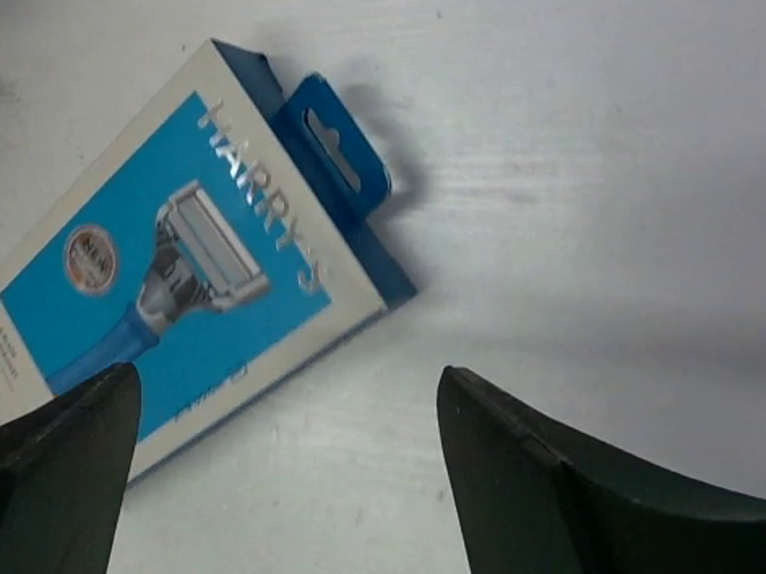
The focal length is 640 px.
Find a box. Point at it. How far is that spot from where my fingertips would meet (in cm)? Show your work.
Where the fingertips would meet: at (276, 368), depth ≈ 14.9 cm
Box: at (211, 257), depth ≈ 22.8 cm
Ahead = object depth - fingertip depth = 22.8 - 14.9 = 7.9 cm
Right of the fingertips ≈ -2.4 cm
Down from the fingertips ≈ -3.0 cm
Total distance = sqrt(ahead^2 + right^2 + down^2) = sqrt(7.9^2 + (-2.4)^2 + (-3.0)^2) = 8.8 cm
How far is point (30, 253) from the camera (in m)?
0.27
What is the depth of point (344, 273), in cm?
20.5
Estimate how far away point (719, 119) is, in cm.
18.4
